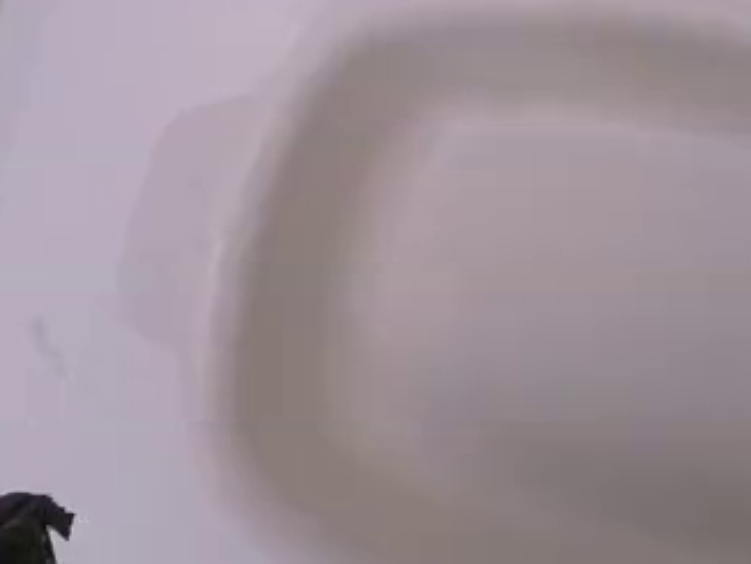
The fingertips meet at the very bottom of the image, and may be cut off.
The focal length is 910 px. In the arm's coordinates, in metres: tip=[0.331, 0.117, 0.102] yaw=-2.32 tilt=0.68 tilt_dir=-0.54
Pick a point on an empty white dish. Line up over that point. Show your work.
Empty white dish: at (650, 316)
Spot straight below the gripper: (590, 460)
Error right in the image ~ 0.016 m
Error up in the image ~ 0.036 m
Image right, in the arm's axes = (cos(yaw), sin(yaw)) = (cos(-2.32), sin(-2.32)) = (-0.681, -0.732)
Image up, in the arm's axes = (-sin(yaw), cos(yaw)) = (0.732, -0.681)
Move = error right * image right + error up * image up = 0.016 * (-0.681, -0.732) + 0.036 * (0.732, -0.681) = (0.015, -0.036) m
Goal = tip + move = (0.331, 0.117) + (0.015, -0.036) = (0.346, 0.081) m
Length of the move = sqrt(0.015**2 + (-0.036)**2) = 0.039 m
Lined up to begin with (within 0.02 m)? 0.039 >= 0.02, so no
